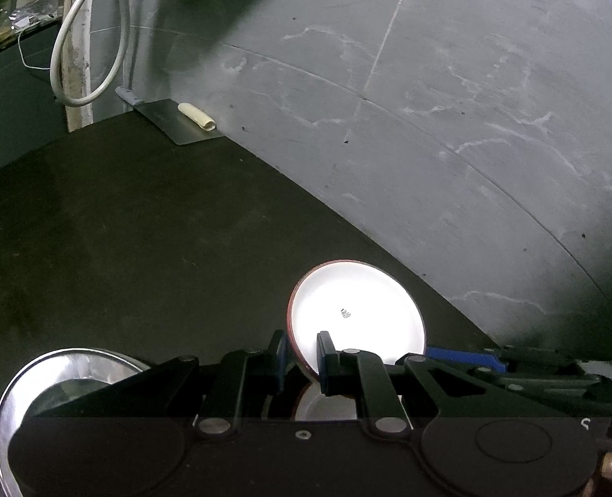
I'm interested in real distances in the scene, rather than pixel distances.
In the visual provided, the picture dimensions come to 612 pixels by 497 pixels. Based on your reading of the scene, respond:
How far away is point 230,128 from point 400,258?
1.016 ft

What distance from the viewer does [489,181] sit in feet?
0.81

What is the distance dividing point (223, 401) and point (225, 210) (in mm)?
279

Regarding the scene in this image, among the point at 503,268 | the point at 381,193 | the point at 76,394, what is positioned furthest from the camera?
the point at 381,193

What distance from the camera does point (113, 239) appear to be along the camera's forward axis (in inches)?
10.09

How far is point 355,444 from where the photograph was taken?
5.1 cm

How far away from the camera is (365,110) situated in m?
0.29

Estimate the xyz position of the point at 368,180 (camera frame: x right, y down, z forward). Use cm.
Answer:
(7.1, -7.8, 33.2)

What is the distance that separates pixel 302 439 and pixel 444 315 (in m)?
0.30

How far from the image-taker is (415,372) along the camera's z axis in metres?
0.08

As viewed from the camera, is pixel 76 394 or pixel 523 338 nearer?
pixel 76 394

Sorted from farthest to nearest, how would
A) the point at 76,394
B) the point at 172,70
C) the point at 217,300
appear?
the point at 172,70 > the point at 217,300 > the point at 76,394

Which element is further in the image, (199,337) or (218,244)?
(218,244)

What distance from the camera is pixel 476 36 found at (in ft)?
0.60

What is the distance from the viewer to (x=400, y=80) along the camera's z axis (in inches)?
9.94

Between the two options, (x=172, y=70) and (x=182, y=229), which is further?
(x=172, y=70)

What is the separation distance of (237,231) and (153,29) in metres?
0.48

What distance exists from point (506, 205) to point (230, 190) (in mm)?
304

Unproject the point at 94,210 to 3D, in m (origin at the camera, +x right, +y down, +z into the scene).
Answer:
(-0.233, -0.046, 0.272)

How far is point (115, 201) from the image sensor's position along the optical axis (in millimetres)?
289

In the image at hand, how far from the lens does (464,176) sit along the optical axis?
0.26m

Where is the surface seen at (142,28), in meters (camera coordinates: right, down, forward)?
(-0.338, -0.466, 0.432)

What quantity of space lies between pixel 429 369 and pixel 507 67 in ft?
0.85
